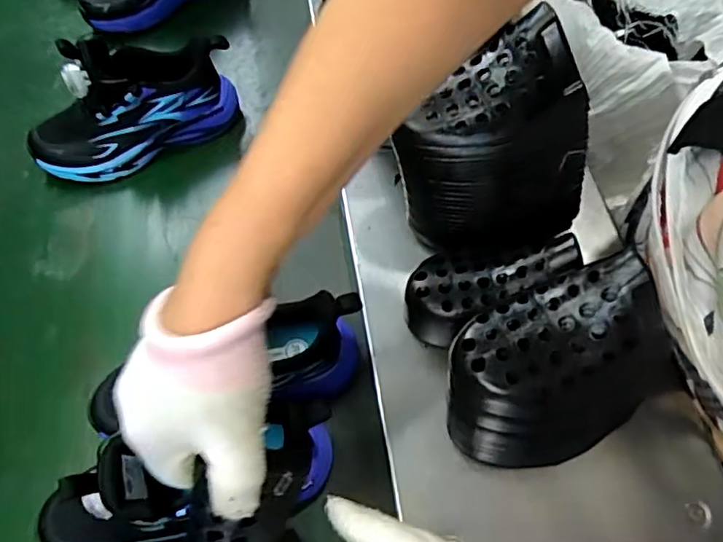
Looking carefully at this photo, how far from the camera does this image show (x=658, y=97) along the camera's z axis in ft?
2.637

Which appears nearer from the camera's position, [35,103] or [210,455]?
[210,455]

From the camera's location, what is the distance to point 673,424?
464 millimetres

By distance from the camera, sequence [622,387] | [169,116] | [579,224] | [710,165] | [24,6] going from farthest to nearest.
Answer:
[24,6] > [169,116] > [579,224] > [622,387] > [710,165]

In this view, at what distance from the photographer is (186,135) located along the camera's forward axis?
614mm

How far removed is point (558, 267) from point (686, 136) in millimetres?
113

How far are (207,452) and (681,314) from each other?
0.305 meters

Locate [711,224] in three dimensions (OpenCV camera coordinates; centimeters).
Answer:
(18.4, -2.5, 30.6)

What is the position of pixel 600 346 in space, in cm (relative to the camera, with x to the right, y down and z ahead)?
(14.3, 4.5, 34.8)

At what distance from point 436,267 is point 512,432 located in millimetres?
131

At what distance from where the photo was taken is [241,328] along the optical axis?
259 mm

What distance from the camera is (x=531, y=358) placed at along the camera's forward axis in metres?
0.346

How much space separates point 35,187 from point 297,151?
0.489 m

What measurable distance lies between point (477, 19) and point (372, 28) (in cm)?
5.3

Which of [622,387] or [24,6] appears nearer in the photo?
[622,387]

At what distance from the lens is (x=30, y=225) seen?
0.596m

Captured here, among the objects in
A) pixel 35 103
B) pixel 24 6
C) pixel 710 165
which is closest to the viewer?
pixel 710 165

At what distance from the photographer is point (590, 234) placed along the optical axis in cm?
52.1

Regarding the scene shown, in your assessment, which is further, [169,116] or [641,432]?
[169,116]

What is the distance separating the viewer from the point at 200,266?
255mm

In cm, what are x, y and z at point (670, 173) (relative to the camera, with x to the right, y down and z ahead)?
(20.2, -6.3, 38.0)

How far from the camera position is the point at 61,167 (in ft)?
1.957

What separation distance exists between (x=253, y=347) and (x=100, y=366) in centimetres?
31.0
